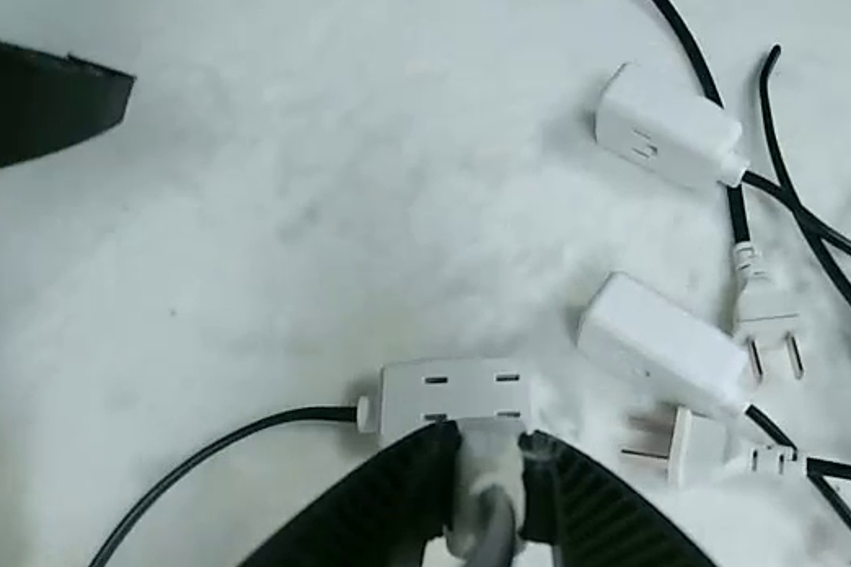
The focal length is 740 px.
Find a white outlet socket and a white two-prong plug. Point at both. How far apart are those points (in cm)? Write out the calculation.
White outlet socket: pixel (450, 395), depth ~ 22.0 cm
White two-prong plug: pixel (483, 492), depth ~ 12.3 cm
Difference across the image ~ 1.4 cm
Depth difference = 22.0 - 12.3 = 9.7 cm
Total distance = sqrt(difference across the image**2 + depth difference**2) = sqrt(1.4**2 + 9.7**2) = 9.8 cm
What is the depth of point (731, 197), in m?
0.26
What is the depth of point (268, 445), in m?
0.23
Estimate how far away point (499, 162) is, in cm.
27.9
